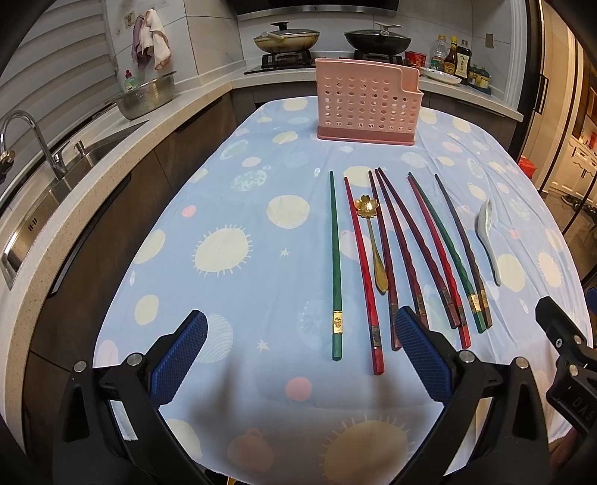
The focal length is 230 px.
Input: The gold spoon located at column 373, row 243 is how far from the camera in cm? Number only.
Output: 22.5
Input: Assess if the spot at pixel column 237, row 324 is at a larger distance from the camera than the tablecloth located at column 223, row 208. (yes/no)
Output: no
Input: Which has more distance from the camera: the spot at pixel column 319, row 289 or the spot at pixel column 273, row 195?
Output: spot at pixel column 273, row 195
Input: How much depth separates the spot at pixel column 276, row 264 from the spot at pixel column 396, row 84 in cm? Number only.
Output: 6.3
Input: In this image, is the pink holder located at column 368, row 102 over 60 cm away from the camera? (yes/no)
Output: no
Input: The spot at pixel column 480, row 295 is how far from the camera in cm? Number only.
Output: 17.1
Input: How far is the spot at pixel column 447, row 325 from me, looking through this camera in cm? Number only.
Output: 16.0
